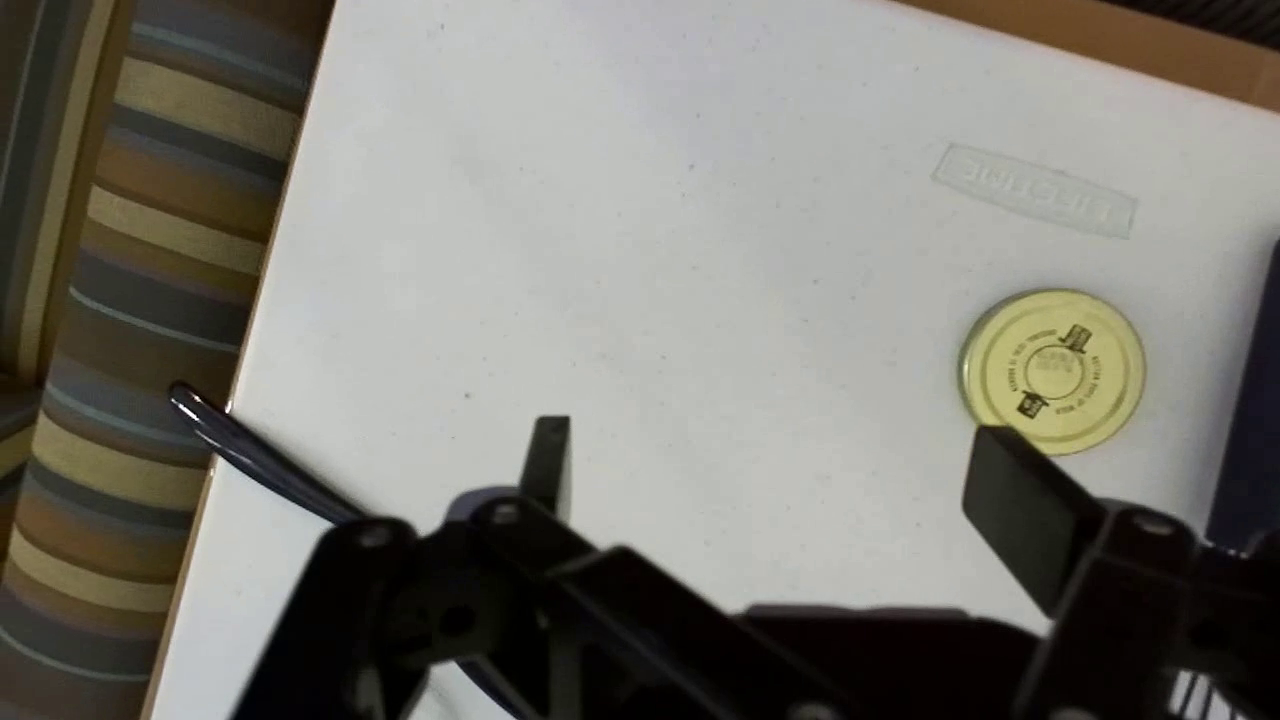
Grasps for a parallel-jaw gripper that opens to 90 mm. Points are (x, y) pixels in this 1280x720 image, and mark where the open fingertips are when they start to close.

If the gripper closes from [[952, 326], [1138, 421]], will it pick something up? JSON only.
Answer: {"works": true}

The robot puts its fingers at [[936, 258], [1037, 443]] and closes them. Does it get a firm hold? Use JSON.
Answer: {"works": false, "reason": "finger_hits_object"}

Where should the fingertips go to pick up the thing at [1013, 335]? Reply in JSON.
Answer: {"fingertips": [[948, 325], [1149, 413]]}

